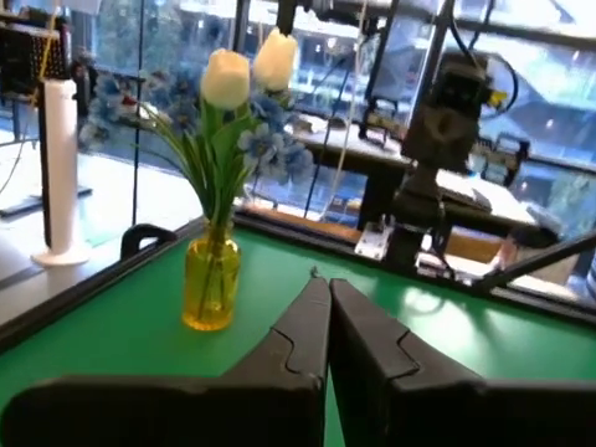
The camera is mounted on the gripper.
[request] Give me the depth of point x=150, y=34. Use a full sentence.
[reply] The z-distance from the camera to point x=150, y=34 is 3420 millimeters.
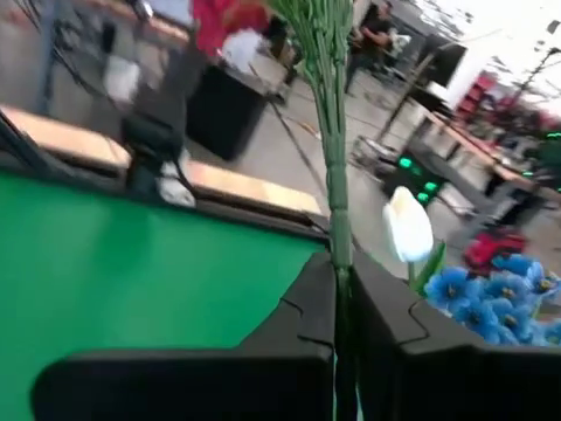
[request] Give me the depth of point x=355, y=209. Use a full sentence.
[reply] The z-distance from the camera to point x=355, y=209 is 3064 millimeters.
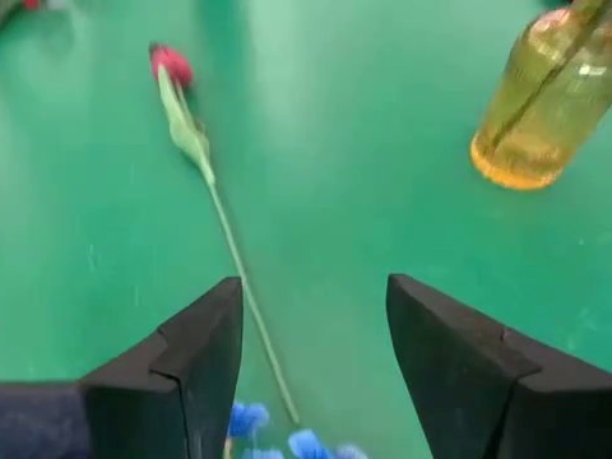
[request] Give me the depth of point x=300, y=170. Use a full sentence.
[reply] The z-distance from the camera to point x=300, y=170 is 318 millimeters.
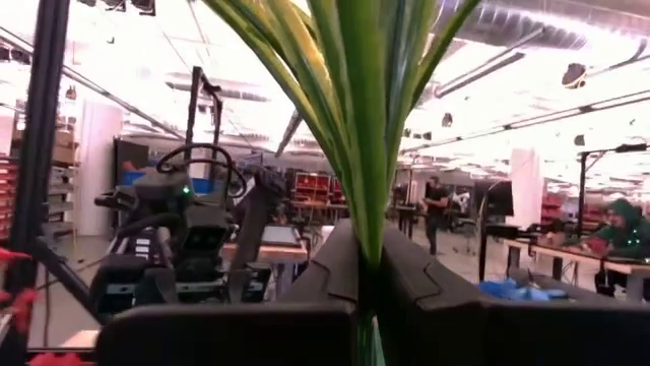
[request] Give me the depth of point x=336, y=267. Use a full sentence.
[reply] The z-distance from the camera to point x=336, y=267 is 72 millimeters.
